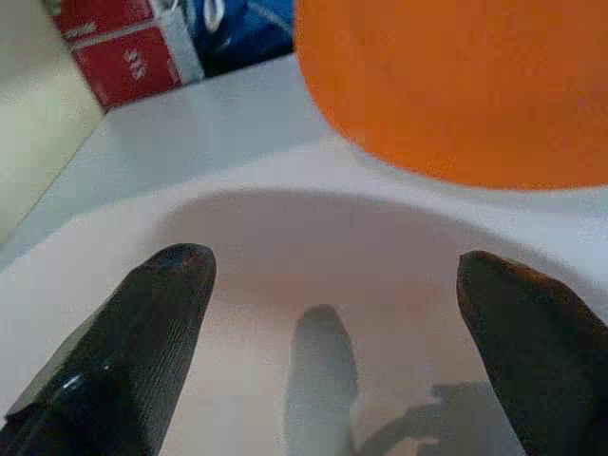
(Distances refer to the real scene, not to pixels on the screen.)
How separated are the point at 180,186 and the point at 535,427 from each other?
0.998ft

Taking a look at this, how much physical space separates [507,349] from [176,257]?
0.235ft

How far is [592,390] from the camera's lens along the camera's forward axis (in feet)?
0.19

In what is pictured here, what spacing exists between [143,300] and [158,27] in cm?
71.3

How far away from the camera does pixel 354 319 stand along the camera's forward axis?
15.8cm

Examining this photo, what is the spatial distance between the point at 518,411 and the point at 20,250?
0.35 metres

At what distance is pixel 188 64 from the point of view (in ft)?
2.27

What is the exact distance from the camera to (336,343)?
151mm

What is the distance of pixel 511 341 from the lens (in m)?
0.08

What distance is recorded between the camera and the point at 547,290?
2.87 inches

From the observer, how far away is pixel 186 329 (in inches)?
3.19

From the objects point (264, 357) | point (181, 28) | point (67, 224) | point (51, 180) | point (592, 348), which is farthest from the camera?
point (181, 28)

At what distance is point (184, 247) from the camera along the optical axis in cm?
9.3

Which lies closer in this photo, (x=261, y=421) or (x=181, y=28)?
(x=261, y=421)

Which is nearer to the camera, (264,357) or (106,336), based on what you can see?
(106,336)

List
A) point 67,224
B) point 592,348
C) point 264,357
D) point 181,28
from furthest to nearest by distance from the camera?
point 181,28
point 67,224
point 264,357
point 592,348

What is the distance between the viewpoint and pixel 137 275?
0.08m

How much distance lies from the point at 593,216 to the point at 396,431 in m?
0.13

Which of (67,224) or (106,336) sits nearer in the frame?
(106,336)

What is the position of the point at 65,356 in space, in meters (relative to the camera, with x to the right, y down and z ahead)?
(-0.037, 0.019, 0.059)

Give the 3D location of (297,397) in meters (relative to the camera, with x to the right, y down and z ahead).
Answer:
(-0.004, 0.059, 0.137)

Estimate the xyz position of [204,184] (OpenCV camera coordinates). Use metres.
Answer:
(-0.085, -0.037, 0.315)

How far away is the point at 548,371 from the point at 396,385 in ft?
0.23
